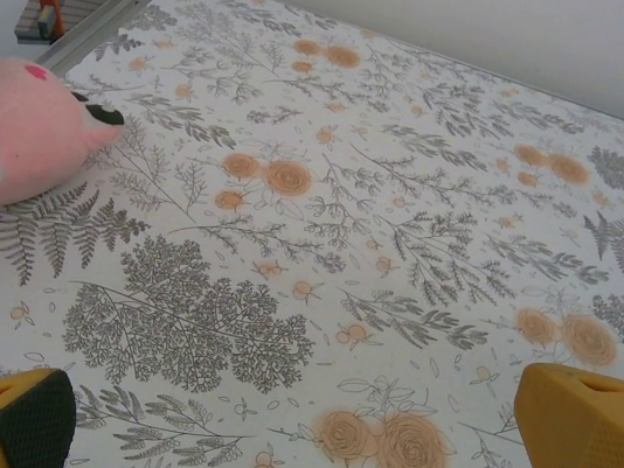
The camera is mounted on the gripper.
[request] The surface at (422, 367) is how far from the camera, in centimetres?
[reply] about 31.5 centimetres
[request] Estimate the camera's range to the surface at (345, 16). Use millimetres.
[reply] about 614 millimetres
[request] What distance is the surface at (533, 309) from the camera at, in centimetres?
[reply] about 36.3 centimetres
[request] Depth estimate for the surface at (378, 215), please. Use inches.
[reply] about 15.2 inches
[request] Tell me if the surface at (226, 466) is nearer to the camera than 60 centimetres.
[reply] yep
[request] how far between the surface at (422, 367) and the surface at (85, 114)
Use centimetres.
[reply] about 28.4 centimetres
